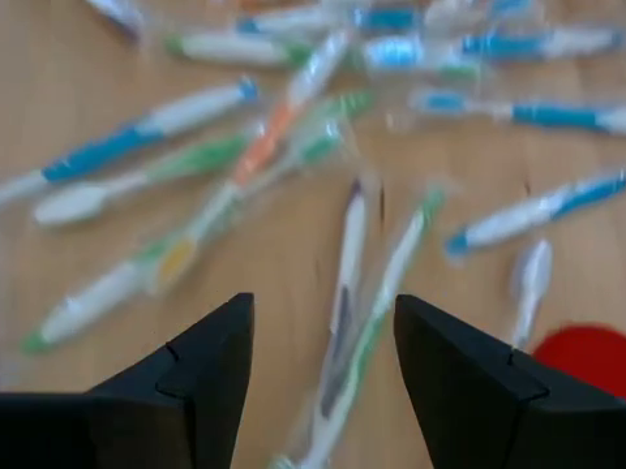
### Determine the displacement, expressed in the gripper frame, that brings the fingertips to the blue toothbrush at 621,119. In cm, please.
right by 19.5, then up by 3.7, then forward by 16.9

